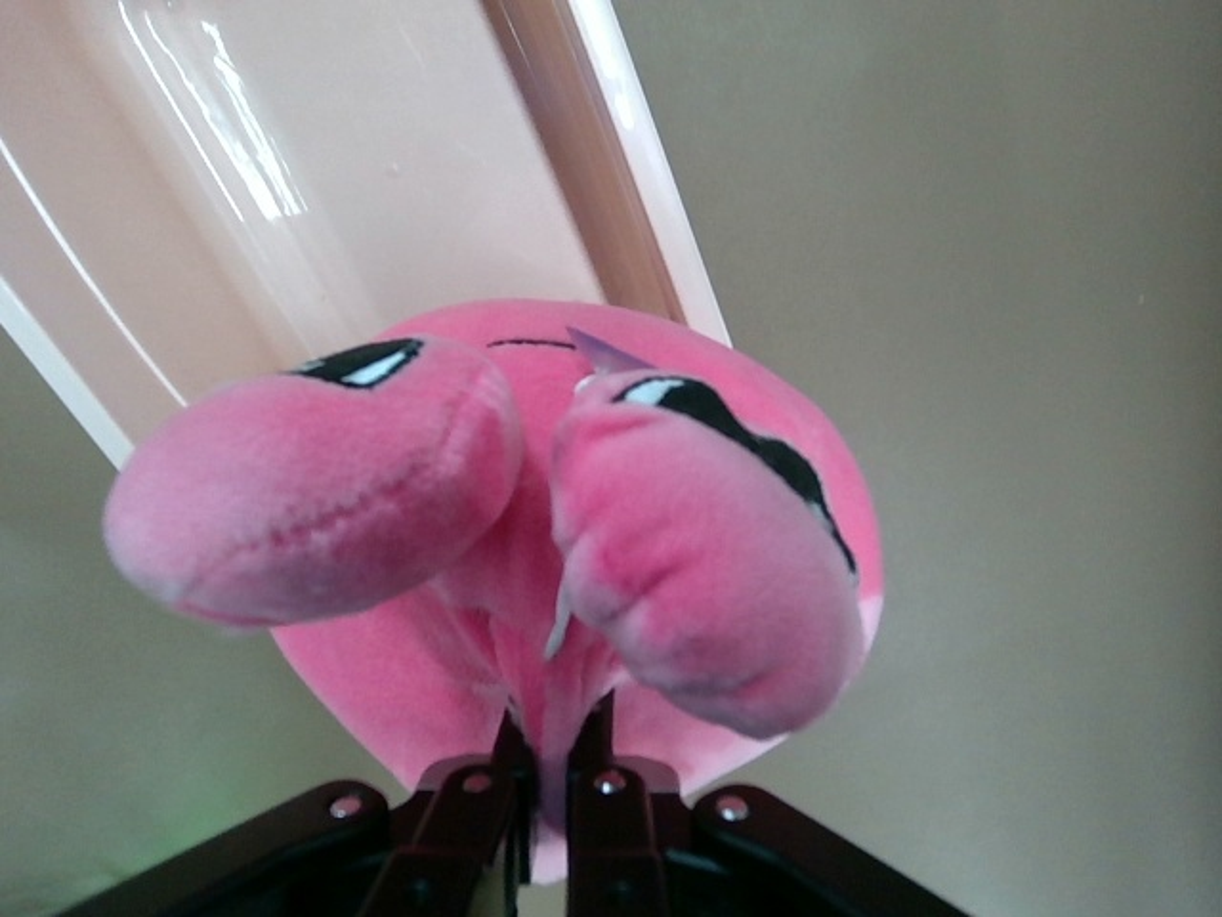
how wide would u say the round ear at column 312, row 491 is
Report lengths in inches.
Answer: approx. 1.4 in
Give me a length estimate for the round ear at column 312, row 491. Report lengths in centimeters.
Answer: approx. 5.8 cm
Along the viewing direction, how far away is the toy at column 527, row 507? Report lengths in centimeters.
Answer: approx. 13.0 cm
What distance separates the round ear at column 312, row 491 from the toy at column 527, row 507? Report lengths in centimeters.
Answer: approx. 4.1 cm
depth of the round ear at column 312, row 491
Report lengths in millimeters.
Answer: approx. 98 mm
